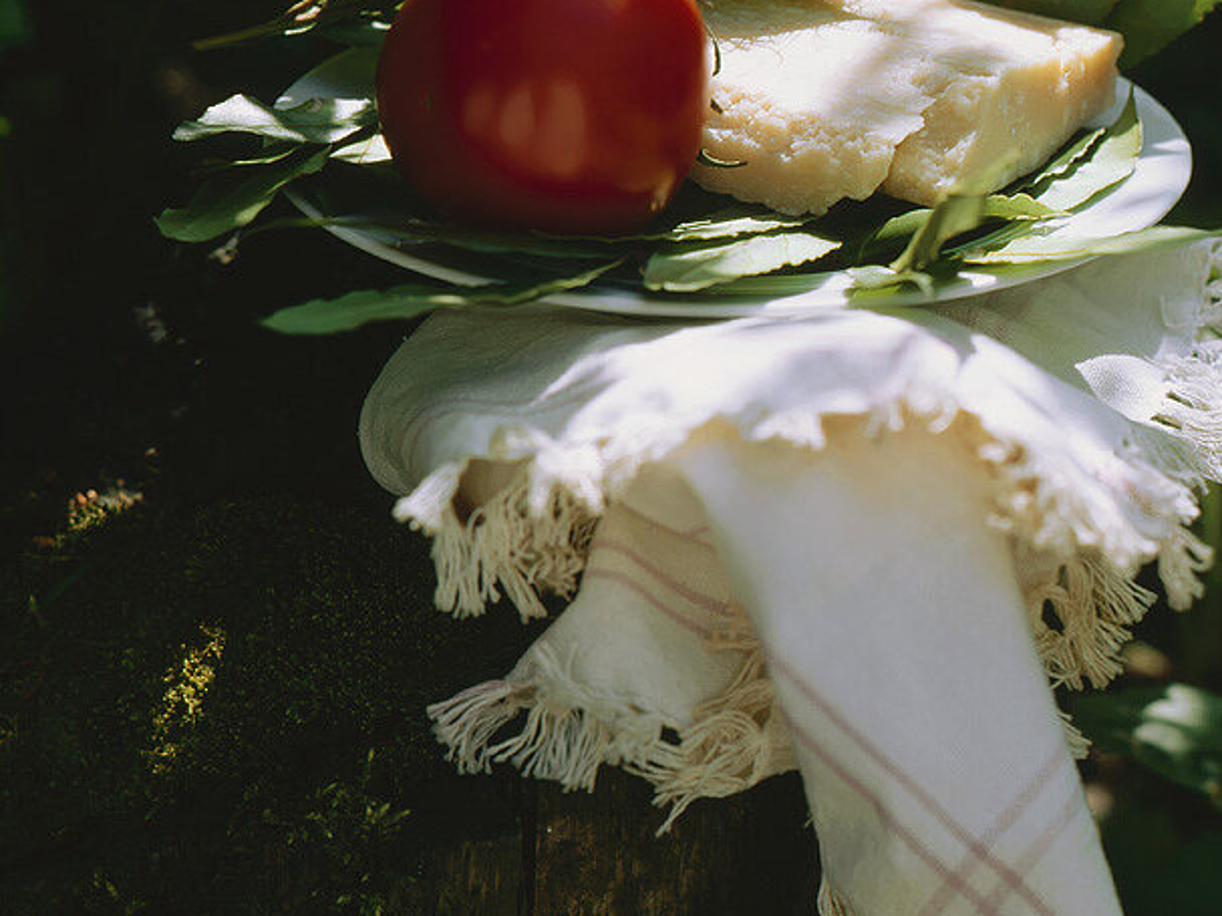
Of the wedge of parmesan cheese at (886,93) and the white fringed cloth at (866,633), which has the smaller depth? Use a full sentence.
Of the wedge of parmesan cheese at (886,93) and the white fringed cloth at (866,633), the shallower in depth is the white fringed cloth.
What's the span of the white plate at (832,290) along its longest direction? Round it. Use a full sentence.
The longest side of the white plate at (832,290) is approximately 22 cm.
